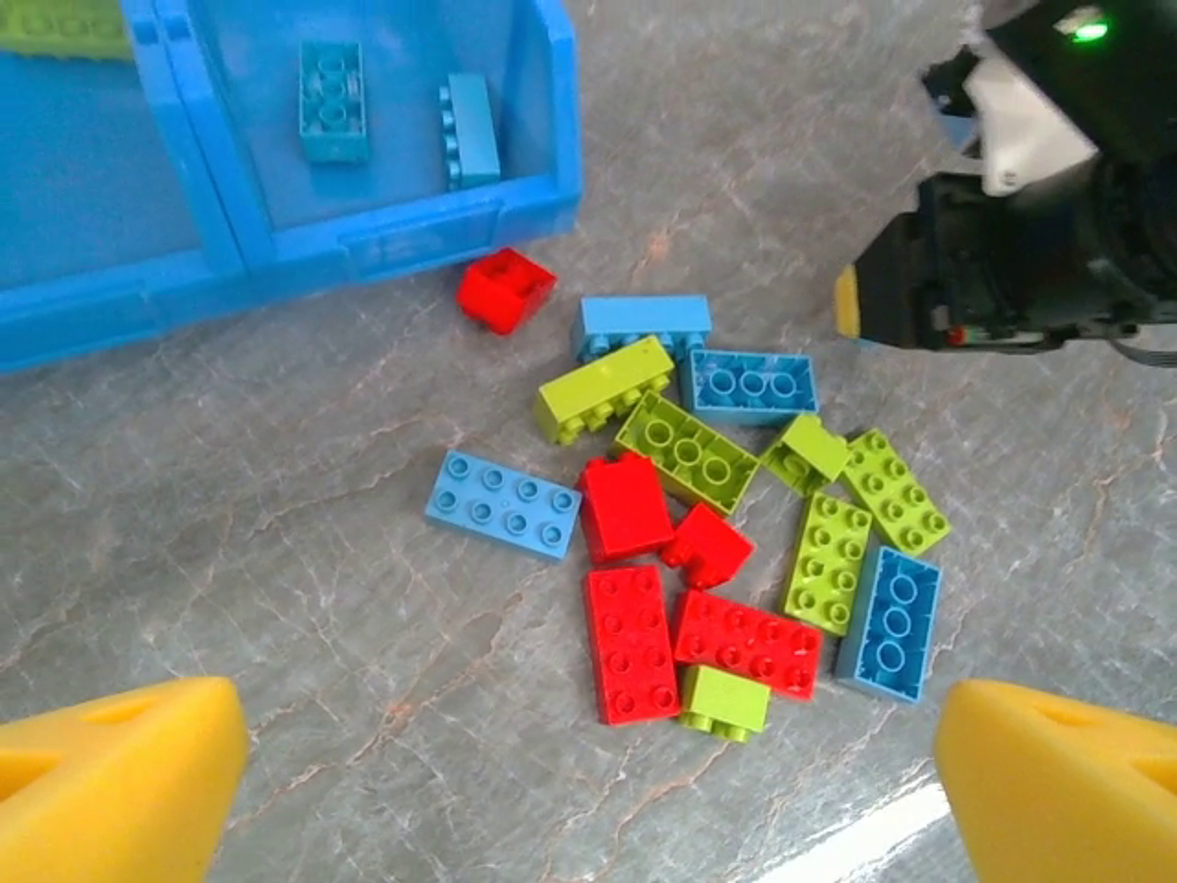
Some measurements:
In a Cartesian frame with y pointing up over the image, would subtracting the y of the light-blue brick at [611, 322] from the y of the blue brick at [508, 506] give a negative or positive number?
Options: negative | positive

negative

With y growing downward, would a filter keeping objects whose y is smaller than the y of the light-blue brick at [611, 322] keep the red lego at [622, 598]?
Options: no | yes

no

